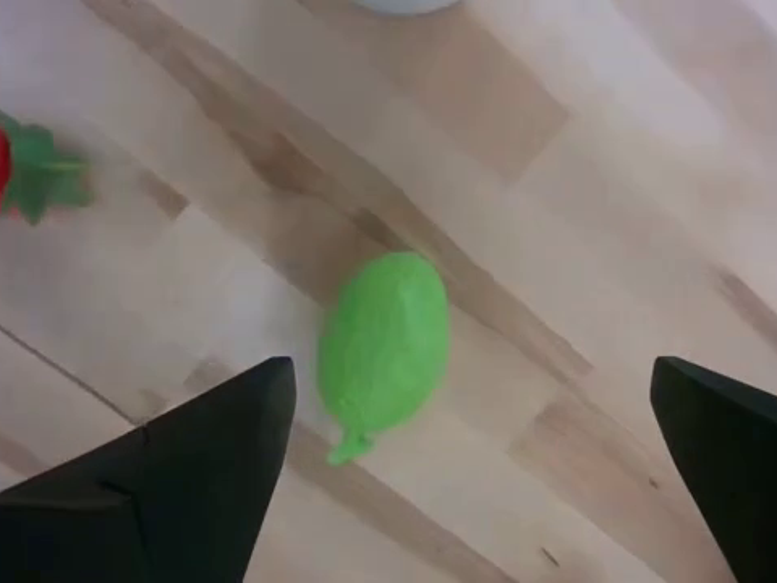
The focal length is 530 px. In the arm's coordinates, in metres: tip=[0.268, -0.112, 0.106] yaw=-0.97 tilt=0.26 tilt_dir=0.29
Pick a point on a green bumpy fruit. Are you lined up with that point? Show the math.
Green bumpy fruit: at (386, 332)
Going straight down, the gripper lands at: (442, 304)
Gap right in the picture ~ -0.023 m
Gap up in the picture ~ -0.004 m
Picture right, in the arm's axes = (cos(yaw), sin(yaw)) = (cos(-0.97), sin(-0.97)) = (0.565, -0.825)
Picture up, in the arm's axes = (-sin(yaw), cos(yaw)) = (0.825, 0.565)
Move = gap right * picture right + gap up * picture up = -0.023 * (0.565, -0.825) + (-0.004) * (0.825, 0.565) = (-0.016, 0.017) m
New position = tip + move = (0.268, -0.112) + (-0.016, 0.017) = (0.252, -0.095) m
Distance to move = sqrt((-0.016)**2 + 0.017**2) = 0.023 m
Lined up (within 0.02 m)? 0.023 >= 0.02, so no
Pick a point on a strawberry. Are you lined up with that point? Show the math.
Strawberry: at (15, 172)
Going straight down, the gripper lands at: (442, 304)
Gap right in the picture ~ -0.149 m
Gap up in the picture ~ 0.051 m
Picture right, in the arm's axes = (cos(yaw), sin(yaw)) = (cos(-0.97), sin(-0.97)) = (0.565, -0.825)
Picture up, in the arm's axes = (-sin(yaw), cos(yaw)) = (0.825, 0.565)
Move = gap right * picture right + gap up * picture up = -0.149 * (0.565, -0.825) + 0.051 * (0.825, 0.565) = (-0.042, 0.152) m
New position = tip + move = (0.268, -0.112) + (-0.042, 0.152) = (0.226, 0.040) m
Distance to move = sqrt((-0.042)**2 + 0.152**2) = 0.158 m
Lined up (within 0.02 m)? 0.158 >= 0.02, so no
